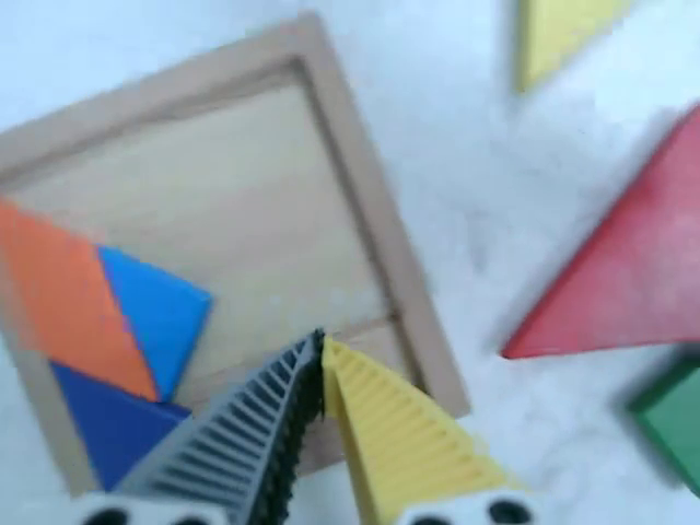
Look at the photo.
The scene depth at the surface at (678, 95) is 14.9 cm.
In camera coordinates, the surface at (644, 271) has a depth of 14.9 cm.
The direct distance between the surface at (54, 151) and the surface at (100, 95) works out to 2.2 cm.
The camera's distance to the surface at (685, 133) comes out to 14.6 cm.
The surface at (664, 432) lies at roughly 14.6 cm from the camera.
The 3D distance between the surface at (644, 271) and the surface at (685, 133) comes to 4.2 cm.
